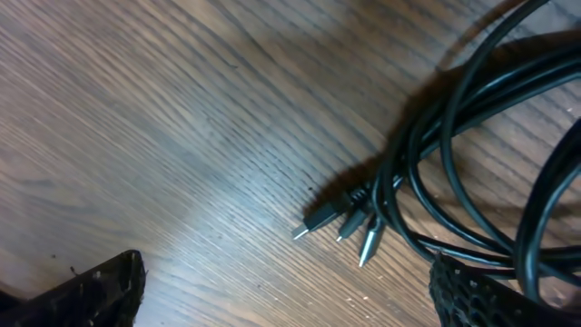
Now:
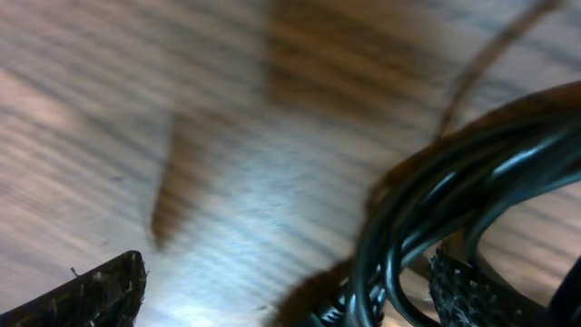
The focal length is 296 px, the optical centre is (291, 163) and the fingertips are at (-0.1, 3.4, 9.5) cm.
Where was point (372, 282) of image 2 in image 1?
[397, 167]
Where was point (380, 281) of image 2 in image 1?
[403, 168]
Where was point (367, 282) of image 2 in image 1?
[393, 167]
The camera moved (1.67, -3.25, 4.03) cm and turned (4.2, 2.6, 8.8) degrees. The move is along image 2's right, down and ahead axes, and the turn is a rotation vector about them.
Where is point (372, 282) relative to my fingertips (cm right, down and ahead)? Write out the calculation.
Same point in image 1: (397, 167)
Lens distortion: small
With the camera's turn undone = (397, 167) rotated by (-4.2, -2.6, -8.8) degrees = (383, 173)
Parallax in y = 173 - 282 = -109 px
Pixels from centre = 173 - 163 = 10 px
Depth = (focal length · move down - pixels from centre · move ahead) / parallax = (296 · (-3.25) - 10 · 4.03) / (-109) = (-962 - 40.3) / (-109) = -1002.3 / (-109) = 9.2 cm
Right of the camera = (x - centre x) · depth / focal length = (372 - 291) · 9.2 / 296 = 2.5 cm
Down from the camera = (y - centre y) · depth / focal length = (282 - 163) · 9.2 / 296 = 3.7 cm
Offset = (right, down, depth) - fingertips = (2.5, 3.7, 9.2) - (-0.1, 3.4, 9.5) = (2.6, 0.3, -0.3) cm
Would closing now pinch that exact spot? maybe
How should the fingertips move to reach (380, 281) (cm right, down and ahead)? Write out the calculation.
Same point in image 1: (403, 168)
Lens distortion: small
With the camera's turn undone = (403, 168) rotated by (-4.2, -2.6, -8.8) degrees = (389, 173)
Parallax in y = 173 - 281 = -108 px
Pixels from centre = 173 - 163 = 10 px
Depth = (focal length · move down - pixels from centre · move ahead) / parallax = (296 · (-3.25) - 10 · 4.03) / (-108) = (-962 - 40.3) / (-108) = -1002.3 / (-108) = 9.3 cm
Right of the camera = (x - centre x) · depth / focal length = (380 - 291) · 9.3 / 296 = 2.8 cm
Down from the camera = (y - centre y) · depth / focal length = (281 - 163) · 9.3 / 296 = 3.7 cm
Offset = (right, down, depth) - fingertips = (2.8, 3.7, 9.3) - (-0.1, 3.4, 9.5) = (2.9, 0.3, -0.2) cm
Would closing now pinch that exact spot? maybe
